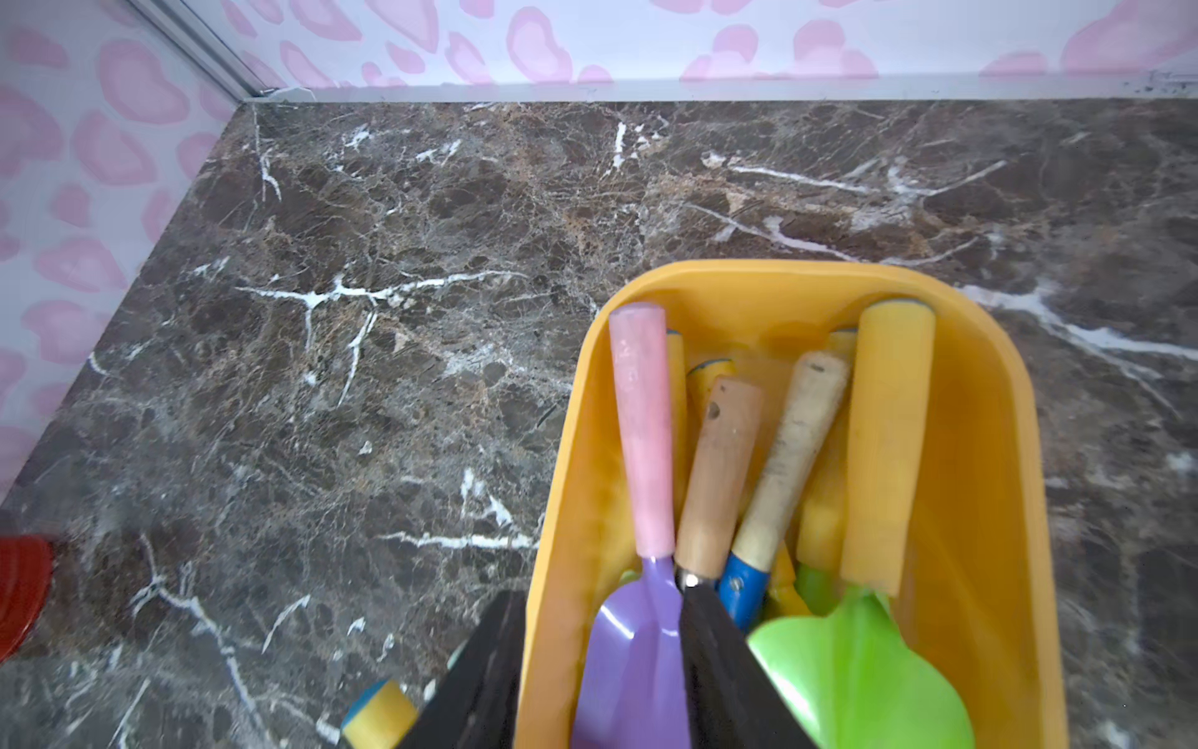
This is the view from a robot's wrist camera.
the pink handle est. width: 2 centimetres.
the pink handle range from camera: 18 centimetres.
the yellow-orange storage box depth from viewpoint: 16 centimetres.
